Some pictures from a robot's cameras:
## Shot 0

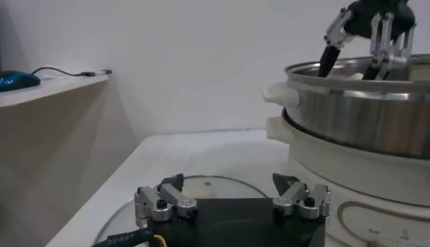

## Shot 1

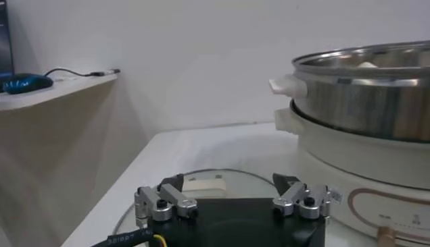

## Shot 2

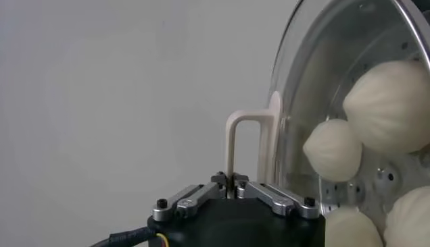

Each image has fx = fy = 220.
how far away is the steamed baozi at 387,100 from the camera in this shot 17.9 cm.
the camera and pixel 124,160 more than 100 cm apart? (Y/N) N.
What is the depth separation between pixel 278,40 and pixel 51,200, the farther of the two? 10.4 cm.
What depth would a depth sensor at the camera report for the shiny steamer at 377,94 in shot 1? 22.3 cm.
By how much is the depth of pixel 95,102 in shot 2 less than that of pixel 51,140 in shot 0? 23.4 cm.
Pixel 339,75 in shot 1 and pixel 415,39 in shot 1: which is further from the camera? Pixel 415,39 in shot 1.
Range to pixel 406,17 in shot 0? 25.5 cm.
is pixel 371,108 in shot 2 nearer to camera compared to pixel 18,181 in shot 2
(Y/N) Y.
